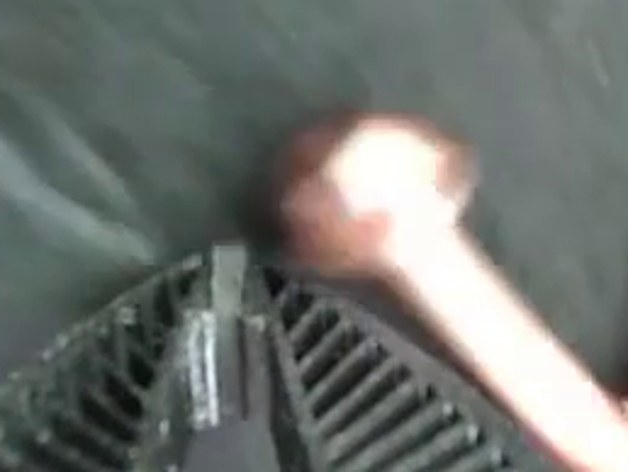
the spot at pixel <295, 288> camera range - 12.1 cm
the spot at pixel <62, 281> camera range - 13.1 cm
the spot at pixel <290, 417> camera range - 10.9 cm
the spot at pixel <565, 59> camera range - 13.7 cm
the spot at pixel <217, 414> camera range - 12.4 cm
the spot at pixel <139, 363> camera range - 11.3 cm
